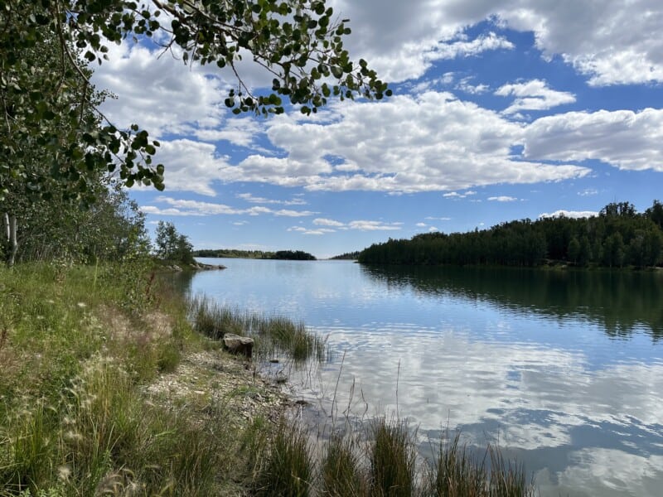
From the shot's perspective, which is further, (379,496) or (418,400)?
(418,400)

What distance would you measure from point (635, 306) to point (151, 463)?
4691cm

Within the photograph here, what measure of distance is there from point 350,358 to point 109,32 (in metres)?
15.9

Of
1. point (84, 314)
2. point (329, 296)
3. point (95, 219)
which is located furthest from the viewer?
point (329, 296)

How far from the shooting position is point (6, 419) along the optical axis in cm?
475

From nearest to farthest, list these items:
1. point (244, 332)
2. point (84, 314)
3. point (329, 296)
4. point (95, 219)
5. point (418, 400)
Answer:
point (84, 314) < point (418, 400) < point (244, 332) < point (95, 219) < point (329, 296)

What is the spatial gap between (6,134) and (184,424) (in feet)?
14.9

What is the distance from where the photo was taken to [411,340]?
74.0 feet

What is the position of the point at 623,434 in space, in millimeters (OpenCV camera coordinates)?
(7584, 4830, 11016)

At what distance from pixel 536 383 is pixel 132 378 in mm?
13516

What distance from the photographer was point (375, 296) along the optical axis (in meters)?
46.6

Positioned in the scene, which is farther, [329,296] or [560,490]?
[329,296]

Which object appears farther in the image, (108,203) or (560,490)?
(108,203)

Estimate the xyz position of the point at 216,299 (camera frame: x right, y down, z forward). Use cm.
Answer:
(-1063, 472, 3928)

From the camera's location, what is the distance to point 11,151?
12.4 ft

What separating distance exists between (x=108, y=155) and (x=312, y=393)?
1099cm

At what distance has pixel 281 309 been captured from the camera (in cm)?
3356

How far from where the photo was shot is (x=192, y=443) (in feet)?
19.0

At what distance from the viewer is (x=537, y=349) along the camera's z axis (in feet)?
69.3

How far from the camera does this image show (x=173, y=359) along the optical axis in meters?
11.8

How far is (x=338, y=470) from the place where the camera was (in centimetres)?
629

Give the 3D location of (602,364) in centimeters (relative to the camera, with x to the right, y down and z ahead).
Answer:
(1183, 508, 1850)

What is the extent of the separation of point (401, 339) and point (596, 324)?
1591 centimetres
